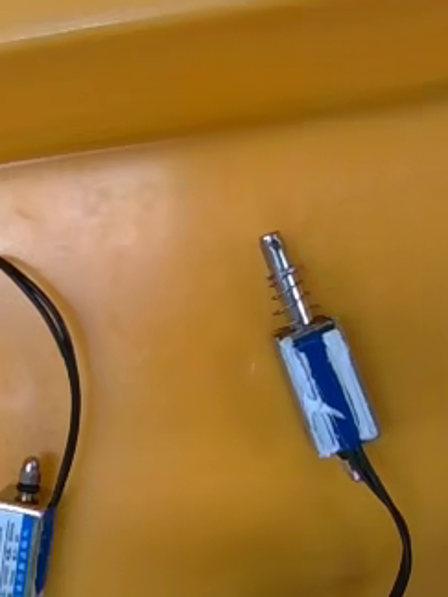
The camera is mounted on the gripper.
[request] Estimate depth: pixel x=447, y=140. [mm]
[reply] ~181mm
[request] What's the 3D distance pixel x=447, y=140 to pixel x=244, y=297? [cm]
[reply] ~6.0cm
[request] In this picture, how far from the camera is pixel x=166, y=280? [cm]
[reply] ~18.1cm
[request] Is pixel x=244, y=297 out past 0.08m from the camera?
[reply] Yes
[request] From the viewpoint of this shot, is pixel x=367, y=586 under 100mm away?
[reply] No
